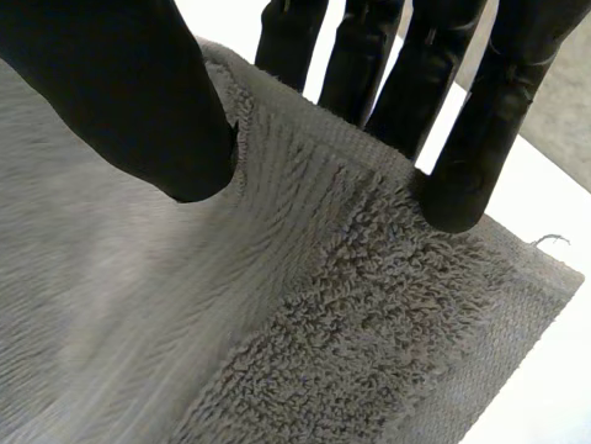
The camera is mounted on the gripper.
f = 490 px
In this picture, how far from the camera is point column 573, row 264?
Roughly 17.2 in
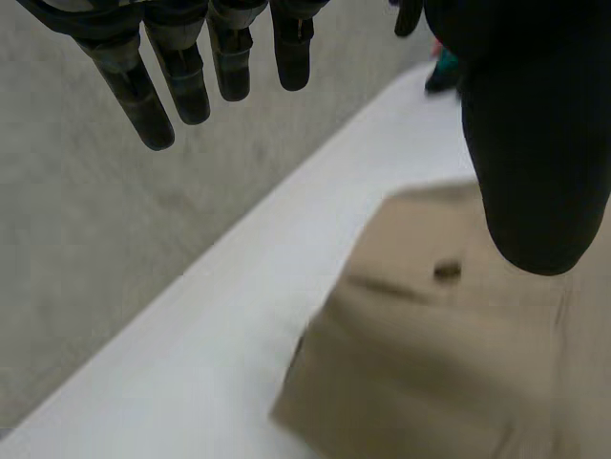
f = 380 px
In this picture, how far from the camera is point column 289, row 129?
Roughly 29.0 in
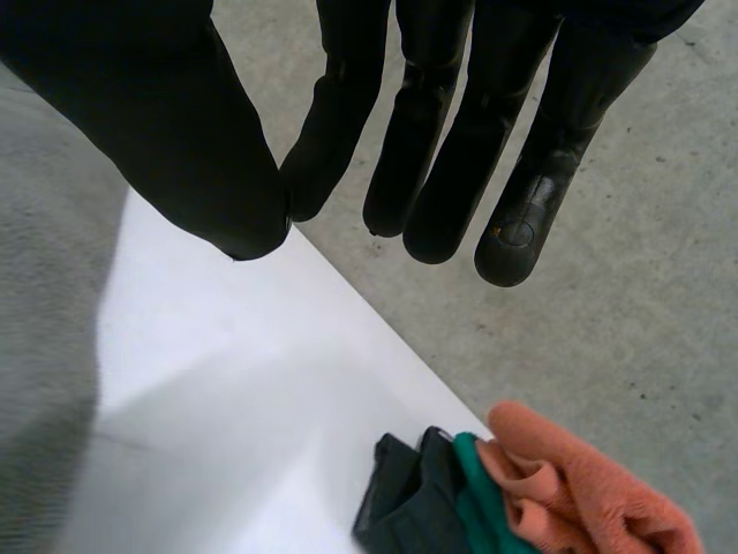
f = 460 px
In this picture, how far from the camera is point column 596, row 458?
Roughly 11.8 in
